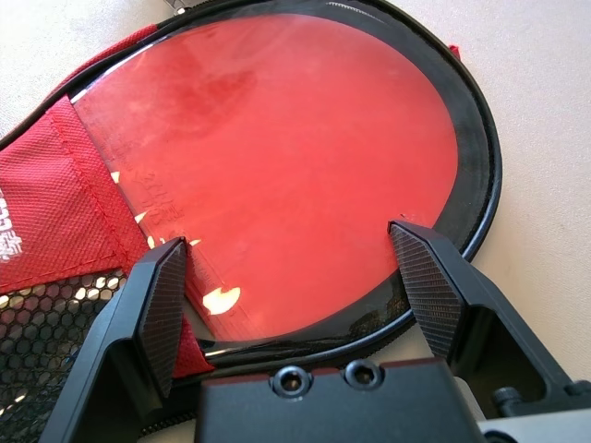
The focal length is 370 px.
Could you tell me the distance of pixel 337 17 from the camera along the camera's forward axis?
16.8 cm

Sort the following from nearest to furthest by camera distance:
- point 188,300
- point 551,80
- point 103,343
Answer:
1. point 103,343
2. point 188,300
3. point 551,80

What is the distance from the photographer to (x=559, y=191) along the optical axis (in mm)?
166

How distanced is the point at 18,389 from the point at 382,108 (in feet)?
0.54

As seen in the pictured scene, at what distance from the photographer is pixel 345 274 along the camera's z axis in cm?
12.5

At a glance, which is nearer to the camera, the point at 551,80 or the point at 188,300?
the point at 188,300

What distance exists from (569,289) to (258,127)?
0.471 feet

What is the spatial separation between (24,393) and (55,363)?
0.01 m

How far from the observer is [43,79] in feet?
0.62

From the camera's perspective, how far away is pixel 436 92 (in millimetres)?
155

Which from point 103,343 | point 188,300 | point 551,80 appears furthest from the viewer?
point 551,80

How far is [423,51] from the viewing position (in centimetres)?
16.3

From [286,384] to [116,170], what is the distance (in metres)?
0.11

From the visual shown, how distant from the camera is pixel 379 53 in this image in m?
0.16

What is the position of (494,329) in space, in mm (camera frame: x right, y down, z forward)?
(43, 23, 76)

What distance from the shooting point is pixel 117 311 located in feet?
0.27

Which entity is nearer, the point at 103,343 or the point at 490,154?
the point at 103,343

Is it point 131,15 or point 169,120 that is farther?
point 131,15

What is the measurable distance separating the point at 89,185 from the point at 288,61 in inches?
3.78

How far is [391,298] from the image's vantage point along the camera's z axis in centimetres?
12.2

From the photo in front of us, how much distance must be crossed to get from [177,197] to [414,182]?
0.291 feet

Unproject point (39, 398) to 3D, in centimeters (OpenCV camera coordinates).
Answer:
(-8.2, 5.8, 11.8)

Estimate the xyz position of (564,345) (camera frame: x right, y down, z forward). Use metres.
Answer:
(0.107, 0.048, 0.140)
